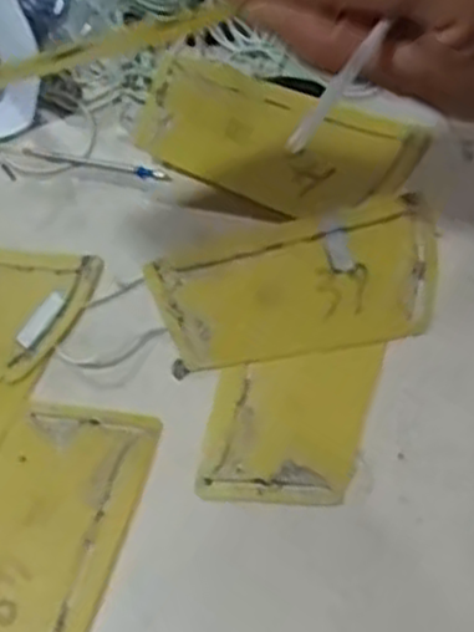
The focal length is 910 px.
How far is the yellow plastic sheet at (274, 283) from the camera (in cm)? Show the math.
Endpoints: (161, 318), (437, 259)
Actual span ≈ 11.7 cm
Span in pixels = √((437 - 161)² + (318 - 259)²) = 282 px
Depth = focal length · actual span / span in pixels = 910 · 11.7 / 282 = 37.8 cm
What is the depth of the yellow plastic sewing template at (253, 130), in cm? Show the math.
Endpoints: (145, 102), (402, 184)
Actual span ≈ 12.3 cm
Span in pixels = √((402 - 145)² + (184 - 102)²) = 270 px
Depth = focal length · actual span / span in pixels = 910 · 12.3 / 270 = 41.5 cm
